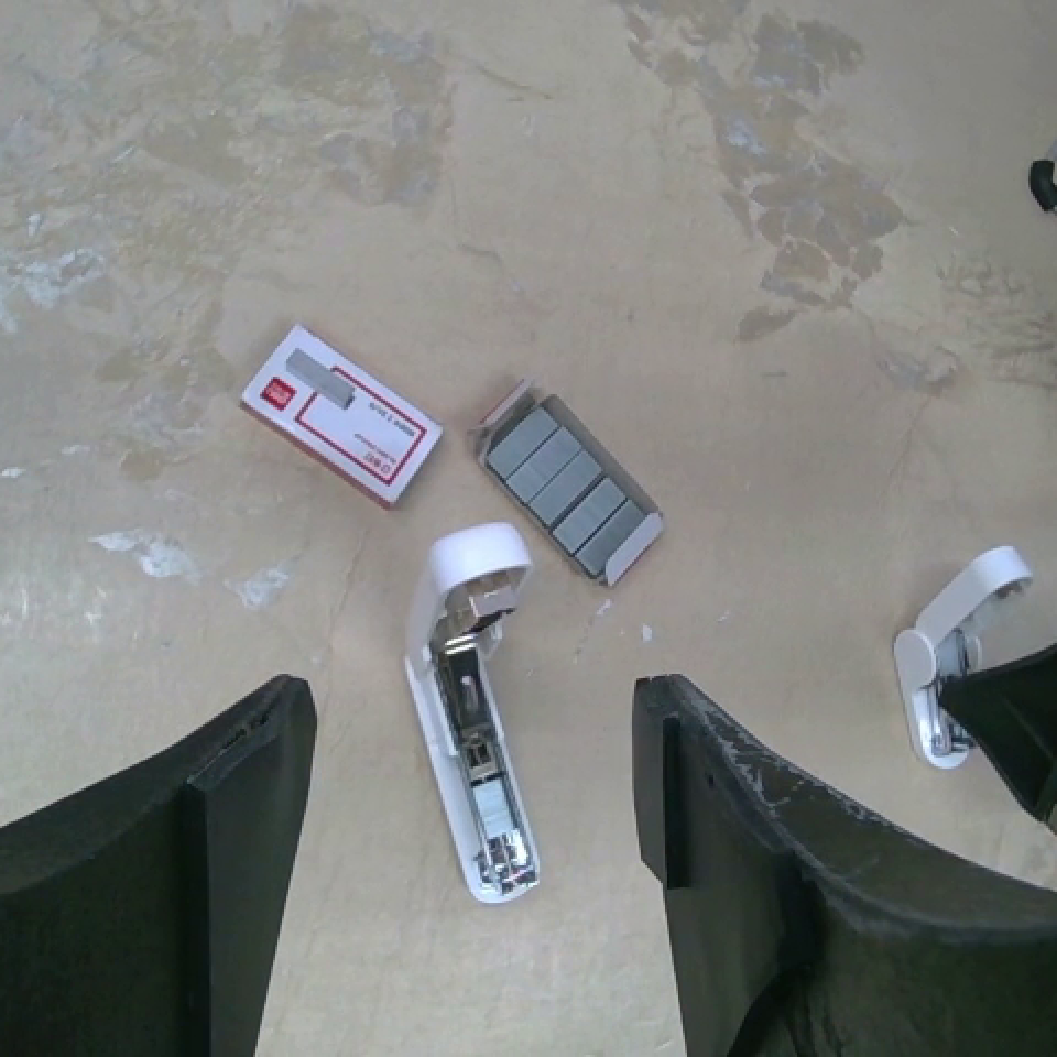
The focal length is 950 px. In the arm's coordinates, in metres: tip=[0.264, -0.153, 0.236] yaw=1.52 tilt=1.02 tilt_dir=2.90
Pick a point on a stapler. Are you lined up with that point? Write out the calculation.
Stapler: at (478, 771)
Going straight down, the gripper lands at: (342, 693)
Gap right in the picture ≈ 0.047 m
Gap up in the picture ≈ -0.029 m
Picture right, in the arm's axes = (cos(yaw), sin(yaw)) = (cos(1.52), sin(1.52)) = (0.051, 0.999)
Picture up, in the arm's axes = (-sin(yaw), cos(yaw)) = (-0.999, 0.051)
Move = gap right × picture right + gap up × picture up = 0.047 × (0.051, 0.999) + (-0.029) × (-0.999, 0.051) = (0.031, 0.045) m
Goal = tip + move = (0.264, -0.153) + (0.031, 0.045) = (0.295, -0.108) m
Length of the move = √(0.031² + 0.045²) = 0.055 m
Lined up (within 0.02 m)? 0.055 ≥ 0.02, so no
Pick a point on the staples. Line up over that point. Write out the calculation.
Staples: at (571, 485)
Going straight down, the gripper lands at: (342, 693)
Gap right in the picture ≈ 0.088 m
Gap up in the picture ≈ 0.084 m
Picture right, in the arm's axes = (cos(yaw), sin(yaw)) = (cos(1.52), sin(1.52)) = (0.051, 0.999)
Picture up, in the arm's axes = (-sin(yaw), cos(yaw)) = (-0.999, 0.051)
Move = gap right × picture right + gap up × picture up = 0.088 × (0.051, 0.999) + 0.084 × (-0.999, 0.051) = (-0.079, 0.092) m
Goal = tip + move = (0.264, -0.153) + (-0.079, 0.092) = (0.185, -0.061) m
Length of the move = √((-0.079)² + 0.092²) = 0.121 m
Lined up before the move (within 0.02 m)? 0.121 ≥ 0.02, so no
